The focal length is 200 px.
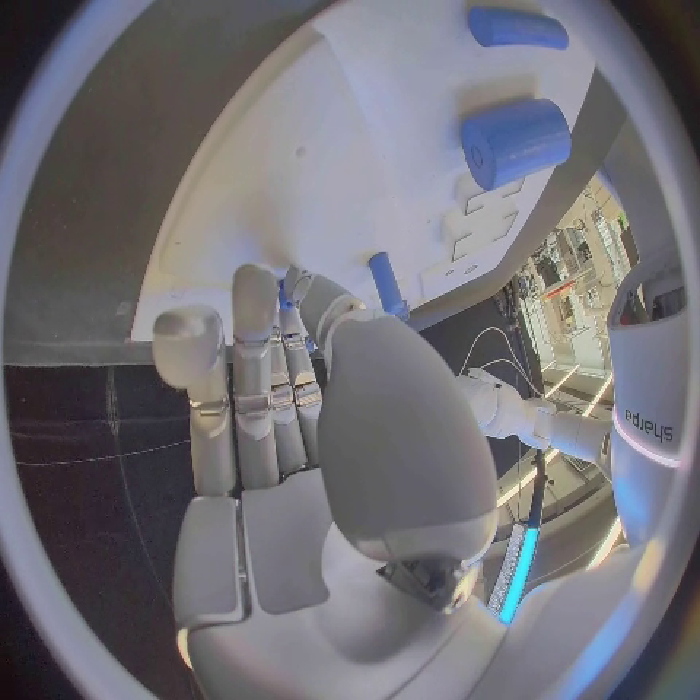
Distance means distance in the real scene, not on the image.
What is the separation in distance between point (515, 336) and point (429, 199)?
2.684 ft

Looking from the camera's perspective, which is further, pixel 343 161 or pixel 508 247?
pixel 508 247

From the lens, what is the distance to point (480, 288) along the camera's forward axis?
434 mm

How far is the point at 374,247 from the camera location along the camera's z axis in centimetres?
14.9

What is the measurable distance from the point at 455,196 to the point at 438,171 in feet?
0.117

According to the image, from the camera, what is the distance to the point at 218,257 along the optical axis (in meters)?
0.094

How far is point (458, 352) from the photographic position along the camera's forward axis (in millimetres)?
726

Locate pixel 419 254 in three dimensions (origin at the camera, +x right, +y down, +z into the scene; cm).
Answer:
(7.7, -7.7, 18.5)

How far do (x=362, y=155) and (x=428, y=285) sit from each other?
223 mm

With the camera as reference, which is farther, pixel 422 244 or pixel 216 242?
pixel 422 244

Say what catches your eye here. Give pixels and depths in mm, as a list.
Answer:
- blue peg (388, 285): 142 mm

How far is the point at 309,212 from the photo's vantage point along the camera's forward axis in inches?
3.84

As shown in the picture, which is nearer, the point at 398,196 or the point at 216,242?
the point at 216,242

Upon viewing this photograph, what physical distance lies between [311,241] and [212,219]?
0.200 feet

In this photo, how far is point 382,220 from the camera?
12.7cm

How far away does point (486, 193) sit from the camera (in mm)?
105

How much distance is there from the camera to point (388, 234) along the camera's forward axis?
14.1cm

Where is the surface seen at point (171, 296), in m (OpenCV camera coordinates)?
(-0.112, -0.027, 0.099)
